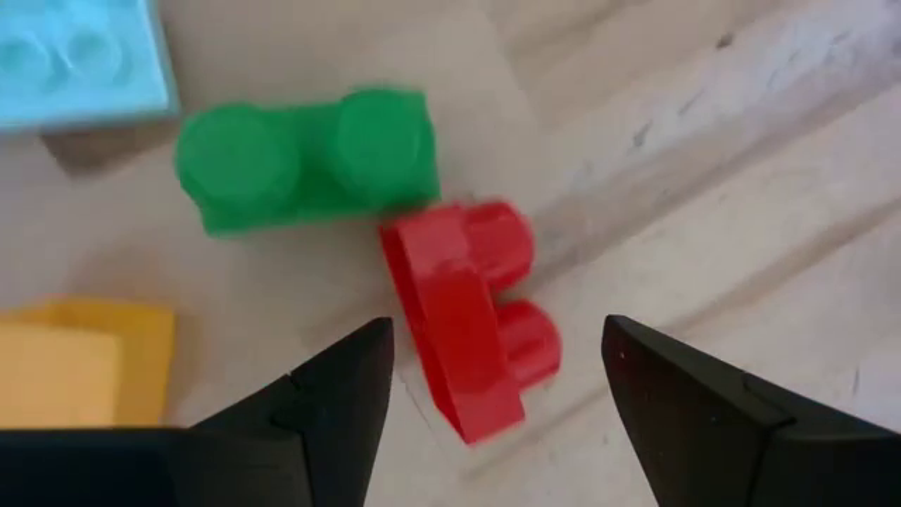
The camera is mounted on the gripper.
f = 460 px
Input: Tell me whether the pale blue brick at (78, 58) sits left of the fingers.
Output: yep
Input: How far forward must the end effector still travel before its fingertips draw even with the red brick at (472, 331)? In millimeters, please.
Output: about 8 mm
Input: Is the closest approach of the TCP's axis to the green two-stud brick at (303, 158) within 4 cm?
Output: nope
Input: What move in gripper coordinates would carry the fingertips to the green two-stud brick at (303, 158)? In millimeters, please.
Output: left 46 mm, up 40 mm, forward 12 mm
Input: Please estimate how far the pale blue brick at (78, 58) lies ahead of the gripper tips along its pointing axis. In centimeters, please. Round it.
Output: about 3 cm
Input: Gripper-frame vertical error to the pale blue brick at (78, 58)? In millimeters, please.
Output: up 63 mm
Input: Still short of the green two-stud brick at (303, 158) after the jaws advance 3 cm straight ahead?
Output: nope
